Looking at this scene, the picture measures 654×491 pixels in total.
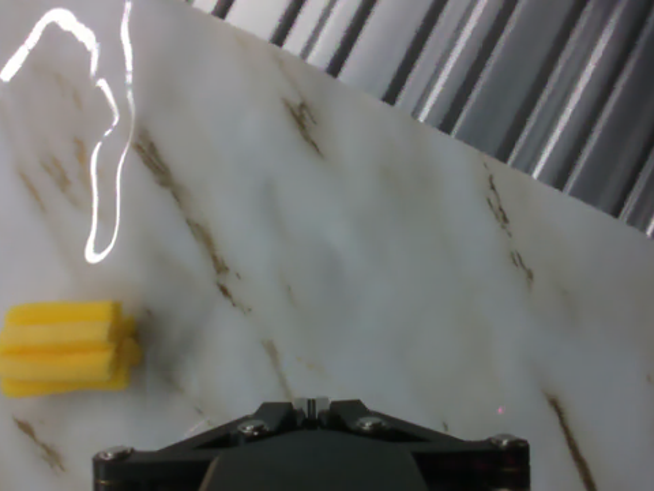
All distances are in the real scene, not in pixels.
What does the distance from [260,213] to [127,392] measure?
0.136 meters

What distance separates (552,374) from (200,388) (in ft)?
0.712

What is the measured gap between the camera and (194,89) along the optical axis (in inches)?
15.13

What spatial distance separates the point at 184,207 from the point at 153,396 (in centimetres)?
11.7

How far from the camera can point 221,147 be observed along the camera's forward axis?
38.3 cm

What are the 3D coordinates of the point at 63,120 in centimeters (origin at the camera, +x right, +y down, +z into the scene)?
(-16.3, -7.7, 38.1)

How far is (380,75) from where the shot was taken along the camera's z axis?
38.9 centimetres

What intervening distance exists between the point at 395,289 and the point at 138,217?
6.53 inches

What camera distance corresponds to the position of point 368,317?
38.2cm

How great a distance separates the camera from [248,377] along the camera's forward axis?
1.243 ft

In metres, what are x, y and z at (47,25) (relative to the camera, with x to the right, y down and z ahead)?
(-0.175, -0.137, 0.384)

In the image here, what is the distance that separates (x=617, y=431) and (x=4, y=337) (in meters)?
0.364

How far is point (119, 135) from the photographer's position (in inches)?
15.04

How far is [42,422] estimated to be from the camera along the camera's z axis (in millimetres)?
375

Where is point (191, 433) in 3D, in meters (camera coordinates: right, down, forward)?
(-0.082, 0.114, 0.376)

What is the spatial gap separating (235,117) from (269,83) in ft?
0.100

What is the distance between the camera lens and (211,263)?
381mm

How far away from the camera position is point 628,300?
1.270 ft
